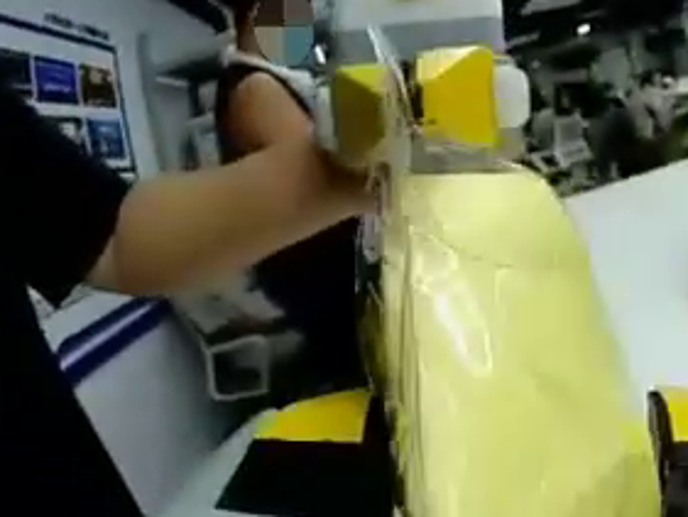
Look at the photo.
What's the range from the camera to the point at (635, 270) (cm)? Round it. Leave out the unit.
85
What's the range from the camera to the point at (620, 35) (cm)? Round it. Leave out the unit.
437
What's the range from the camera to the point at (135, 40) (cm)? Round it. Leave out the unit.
238
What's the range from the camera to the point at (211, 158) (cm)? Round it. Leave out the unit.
248
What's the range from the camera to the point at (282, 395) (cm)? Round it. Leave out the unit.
196
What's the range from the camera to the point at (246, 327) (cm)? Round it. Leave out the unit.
202
